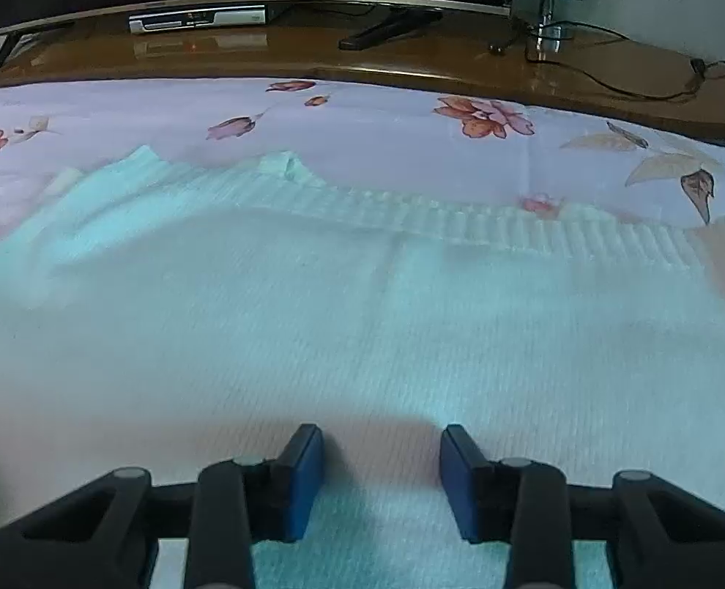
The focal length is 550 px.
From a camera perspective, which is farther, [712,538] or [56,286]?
[56,286]

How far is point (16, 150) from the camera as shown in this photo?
34.1cm

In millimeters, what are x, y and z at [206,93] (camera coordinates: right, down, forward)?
(-123, -158, 396)

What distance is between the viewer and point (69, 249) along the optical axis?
0.223 meters

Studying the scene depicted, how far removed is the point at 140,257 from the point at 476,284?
143 mm

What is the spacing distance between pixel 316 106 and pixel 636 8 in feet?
2.705

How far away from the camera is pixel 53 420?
148 mm

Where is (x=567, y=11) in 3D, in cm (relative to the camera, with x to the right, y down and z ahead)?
(37.0, -52.4, 85.3)

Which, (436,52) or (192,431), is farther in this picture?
(436,52)

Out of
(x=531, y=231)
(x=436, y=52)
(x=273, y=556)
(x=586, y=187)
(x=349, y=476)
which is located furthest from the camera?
(x=436, y=52)

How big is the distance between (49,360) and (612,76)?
777mm

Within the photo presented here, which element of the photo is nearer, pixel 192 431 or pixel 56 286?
pixel 192 431

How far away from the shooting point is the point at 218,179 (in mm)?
272

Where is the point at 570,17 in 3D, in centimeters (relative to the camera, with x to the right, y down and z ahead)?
(37.7, -51.6, 86.4)

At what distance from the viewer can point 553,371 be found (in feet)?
0.595

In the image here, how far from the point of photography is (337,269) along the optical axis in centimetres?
22.1

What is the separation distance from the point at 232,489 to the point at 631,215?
260mm

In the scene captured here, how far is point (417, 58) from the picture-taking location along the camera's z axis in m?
0.694

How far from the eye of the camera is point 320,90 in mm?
387

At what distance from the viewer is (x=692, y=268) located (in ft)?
0.717

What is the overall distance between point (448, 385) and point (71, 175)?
0.244 meters

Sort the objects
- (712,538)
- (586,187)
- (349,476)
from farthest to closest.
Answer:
1. (586,187)
2. (349,476)
3. (712,538)

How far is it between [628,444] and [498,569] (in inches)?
2.43
